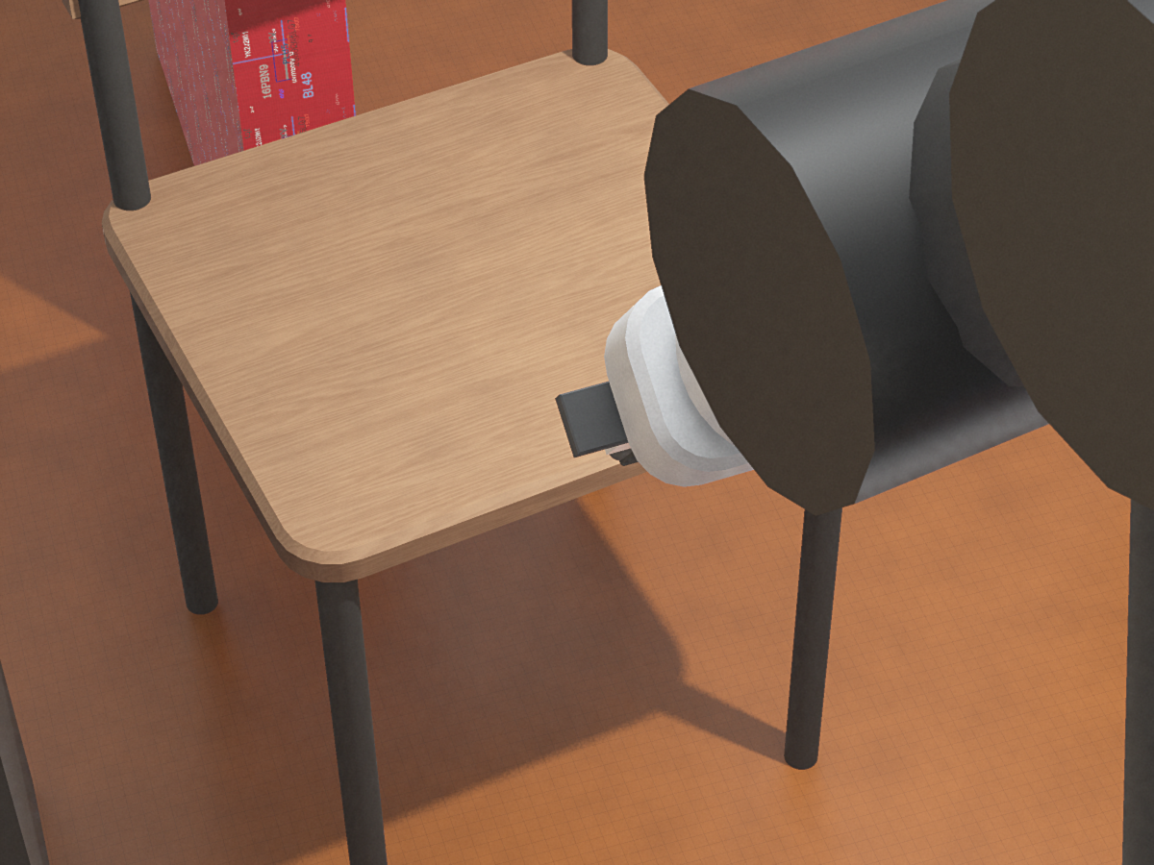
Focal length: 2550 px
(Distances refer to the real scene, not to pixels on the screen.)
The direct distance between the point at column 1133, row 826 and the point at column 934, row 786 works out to 1.6 metres.
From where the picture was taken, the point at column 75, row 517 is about 2.3 metres away.
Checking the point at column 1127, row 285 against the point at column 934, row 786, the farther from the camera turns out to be the point at column 934, row 786.
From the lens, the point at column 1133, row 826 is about 0.5 metres away.
